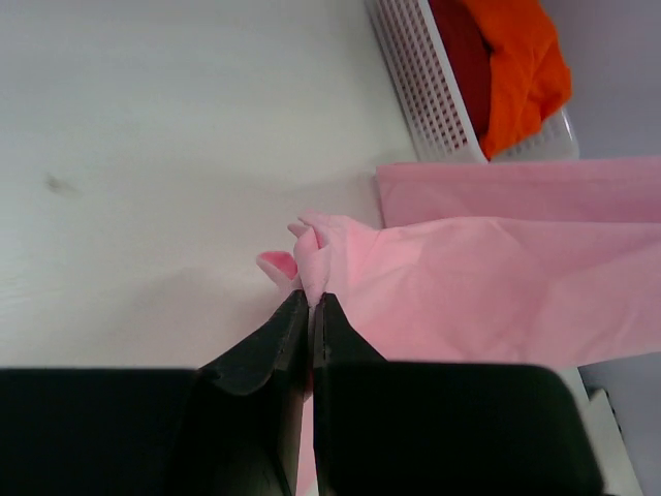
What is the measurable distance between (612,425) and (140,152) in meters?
0.759

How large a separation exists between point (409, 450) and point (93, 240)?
0.324m

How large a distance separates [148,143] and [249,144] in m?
0.095

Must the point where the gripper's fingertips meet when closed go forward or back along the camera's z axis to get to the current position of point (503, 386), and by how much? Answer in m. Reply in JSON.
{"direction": "back", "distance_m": 0.116}

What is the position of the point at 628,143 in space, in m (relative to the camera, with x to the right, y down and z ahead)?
(0.427, -0.157, 0.564)

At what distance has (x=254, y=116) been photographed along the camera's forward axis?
40.5 cm

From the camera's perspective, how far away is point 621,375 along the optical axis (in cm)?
63.7

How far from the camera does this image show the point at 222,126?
381mm

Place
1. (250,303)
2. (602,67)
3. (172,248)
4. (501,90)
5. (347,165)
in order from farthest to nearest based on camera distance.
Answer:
(602,67) → (501,90) → (347,165) → (250,303) → (172,248)

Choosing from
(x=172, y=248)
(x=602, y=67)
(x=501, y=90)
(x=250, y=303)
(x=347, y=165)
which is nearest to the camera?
(x=172, y=248)

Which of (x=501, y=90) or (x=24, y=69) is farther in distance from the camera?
(x=501, y=90)

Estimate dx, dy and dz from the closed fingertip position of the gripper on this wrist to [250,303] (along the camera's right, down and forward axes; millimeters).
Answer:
(-61, 26, 207)

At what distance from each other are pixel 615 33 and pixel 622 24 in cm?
1.2

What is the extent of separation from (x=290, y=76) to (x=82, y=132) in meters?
0.225

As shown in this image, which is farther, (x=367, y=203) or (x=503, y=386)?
(x=367, y=203)

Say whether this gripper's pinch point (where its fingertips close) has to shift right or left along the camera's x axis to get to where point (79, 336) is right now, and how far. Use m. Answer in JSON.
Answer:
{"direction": "left", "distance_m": 0.168}

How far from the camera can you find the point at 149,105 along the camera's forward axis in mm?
346

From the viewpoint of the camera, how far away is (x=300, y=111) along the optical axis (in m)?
0.439

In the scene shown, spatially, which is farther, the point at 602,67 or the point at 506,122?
the point at 602,67

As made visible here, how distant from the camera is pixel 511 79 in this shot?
0.511 metres

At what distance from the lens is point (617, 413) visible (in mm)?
654

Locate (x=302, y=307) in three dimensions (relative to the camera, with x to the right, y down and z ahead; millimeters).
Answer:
(-8, 16, 125)

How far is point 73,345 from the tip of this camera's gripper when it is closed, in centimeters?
21.7

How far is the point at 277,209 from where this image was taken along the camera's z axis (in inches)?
15.52

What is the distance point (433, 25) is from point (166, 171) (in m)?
0.323

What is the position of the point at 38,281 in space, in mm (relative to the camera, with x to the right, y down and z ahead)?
(-198, 19, 274)

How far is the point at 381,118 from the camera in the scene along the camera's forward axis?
0.510 m
